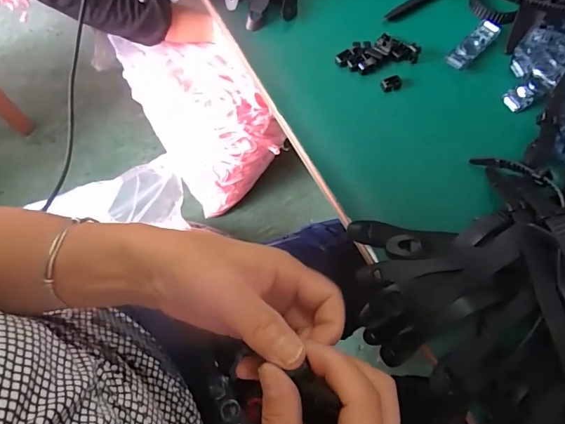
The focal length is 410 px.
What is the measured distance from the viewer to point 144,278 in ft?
0.82

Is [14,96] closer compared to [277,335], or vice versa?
[277,335]

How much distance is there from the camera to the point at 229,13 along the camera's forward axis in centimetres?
38.7

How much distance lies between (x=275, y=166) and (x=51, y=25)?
1017 mm

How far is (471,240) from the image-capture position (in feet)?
0.99

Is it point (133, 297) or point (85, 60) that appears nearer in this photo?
point (133, 297)

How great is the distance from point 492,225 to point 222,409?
0.917 feet

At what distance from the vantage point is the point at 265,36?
38.6 cm

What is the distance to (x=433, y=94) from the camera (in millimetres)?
358

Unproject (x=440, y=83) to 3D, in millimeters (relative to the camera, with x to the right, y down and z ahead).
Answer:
(138, -112, 360)

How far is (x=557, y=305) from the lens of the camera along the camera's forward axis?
0.898ft

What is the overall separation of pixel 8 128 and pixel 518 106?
135.8 centimetres

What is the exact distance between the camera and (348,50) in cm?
36.7

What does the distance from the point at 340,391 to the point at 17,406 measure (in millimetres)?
181

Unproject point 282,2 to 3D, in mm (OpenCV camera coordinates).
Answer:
(0, -195, 381)

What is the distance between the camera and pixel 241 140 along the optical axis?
0.96 metres

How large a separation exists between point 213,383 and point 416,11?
0.40 metres

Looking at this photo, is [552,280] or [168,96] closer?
[552,280]

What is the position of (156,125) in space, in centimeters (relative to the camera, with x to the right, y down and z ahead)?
(-29.6, -20.4, 97.2)

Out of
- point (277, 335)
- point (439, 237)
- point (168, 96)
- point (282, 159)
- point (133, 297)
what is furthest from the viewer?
point (282, 159)

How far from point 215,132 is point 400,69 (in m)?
0.64

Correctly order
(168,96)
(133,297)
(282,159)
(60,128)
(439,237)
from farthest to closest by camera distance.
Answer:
(60,128)
(282,159)
(168,96)
(439,237)
(133,297)

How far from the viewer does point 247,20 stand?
38.3 centimetres
